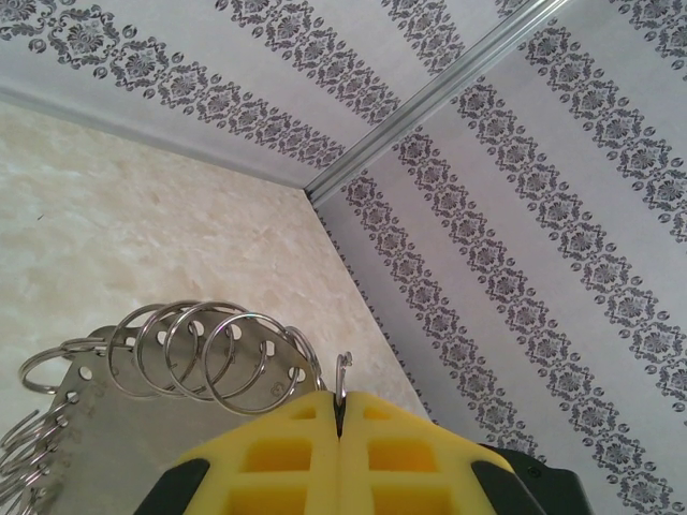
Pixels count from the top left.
Q1. What's the distance from my viewpoint to the surface at [662, 403]?
A1. 60.8 centimeters or so.

Q2. What distance separates the surface at [427, 431] from the camera?
A2. 7.3 centimeters, roughly.

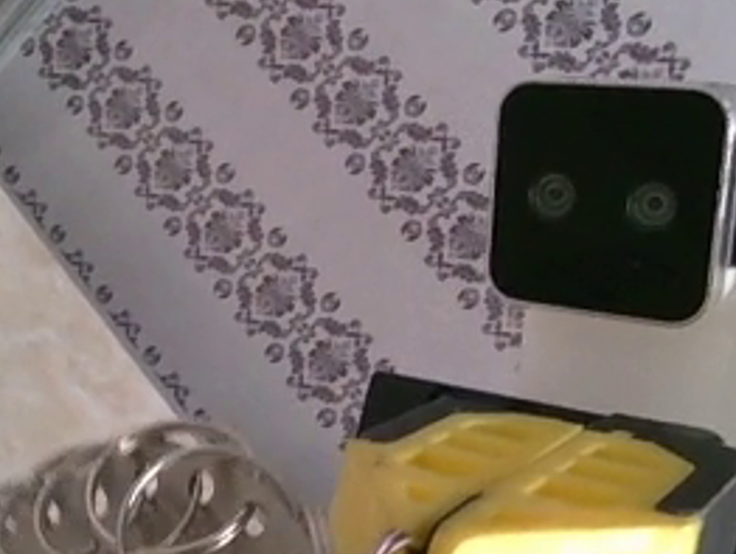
Q3. What's the distance from my viewpoint to the surface at [712, 35]?
A3. 68.4 centimeters or so.

Q4. What distance separates the surface at [630, 544] from the camera?
A4. 13.4 centimeters, roughly.

